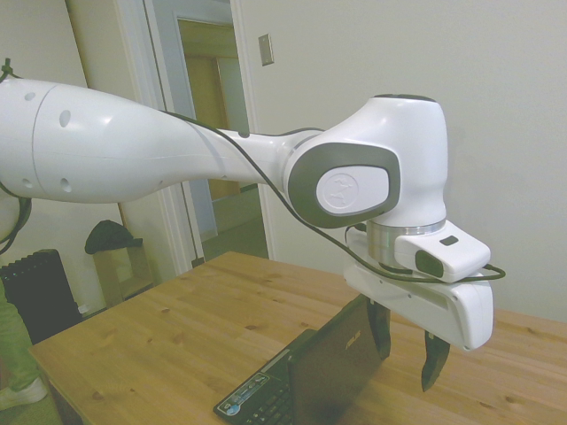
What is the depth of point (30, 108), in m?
0.28
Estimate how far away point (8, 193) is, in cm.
31.0
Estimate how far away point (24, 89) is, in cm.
28.5
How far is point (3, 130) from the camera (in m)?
0.27
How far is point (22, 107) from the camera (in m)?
0.28
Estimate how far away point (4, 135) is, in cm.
27.3
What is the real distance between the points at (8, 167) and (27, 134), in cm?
3.4
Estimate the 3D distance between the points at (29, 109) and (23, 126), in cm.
1.5
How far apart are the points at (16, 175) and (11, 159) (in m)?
0.01
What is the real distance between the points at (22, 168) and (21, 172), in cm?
0.4
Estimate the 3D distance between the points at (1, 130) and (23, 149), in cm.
2.0
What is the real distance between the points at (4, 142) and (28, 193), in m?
0.05
